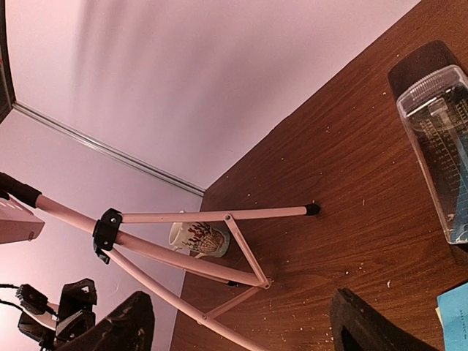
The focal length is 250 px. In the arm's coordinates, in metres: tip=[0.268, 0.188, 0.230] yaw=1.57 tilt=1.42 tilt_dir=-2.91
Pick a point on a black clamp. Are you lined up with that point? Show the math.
Black clamp: at (106, 228)
Going straight down, the gripper lands at: (427, 319)
Error right in the image ≈ -0.196 m
Error up in the image ≈ 0.137 m
Image right, in the arm's axes = (cos(yaw), sin(yaw)) = (cos(1.57), sin(1.57)) = (0.001, 1.000)
Image up, in the arm's axes = (-sin(yaw), cos(yaw)) = (-1.000, 0.001)
Move = error right · image right + error up · image up = -0.196 · (0.001, 1.000) + 0.137 · (-1.000, 0.001) = (-0.137, -0.196) m
New position = tip + move = (0.268, 0.188) + (-0.137, -0.196) = (0.131, -0.008) m
Distance to move = √((-0.137)² + (-0.196)²) = 0.239 m
Lined up (within 0.02 m)? 0.239 ≥ 0.02, so no
